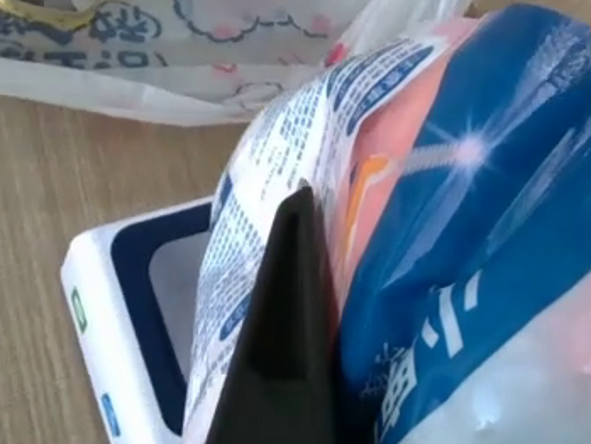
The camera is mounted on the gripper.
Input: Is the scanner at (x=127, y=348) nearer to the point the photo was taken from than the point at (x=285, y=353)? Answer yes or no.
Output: no
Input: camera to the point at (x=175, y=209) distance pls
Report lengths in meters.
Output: In this image, the depth of the point at (x=175, y=209) is roughly 0.228 m.
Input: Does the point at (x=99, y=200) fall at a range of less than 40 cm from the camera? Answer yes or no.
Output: yes
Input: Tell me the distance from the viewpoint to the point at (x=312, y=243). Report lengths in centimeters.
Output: The range from the camera to the point at (x=312, y=243) is 9.5 cm.
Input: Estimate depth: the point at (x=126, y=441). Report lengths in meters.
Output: The camera is separated from the point at (x=126, y=441) by 0.212 m.
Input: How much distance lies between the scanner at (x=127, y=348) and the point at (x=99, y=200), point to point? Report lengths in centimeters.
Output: The real-world distance between the scanner at (x=127, y=348) and the point at (x=99, y=200) is approximately 10.3 cm.
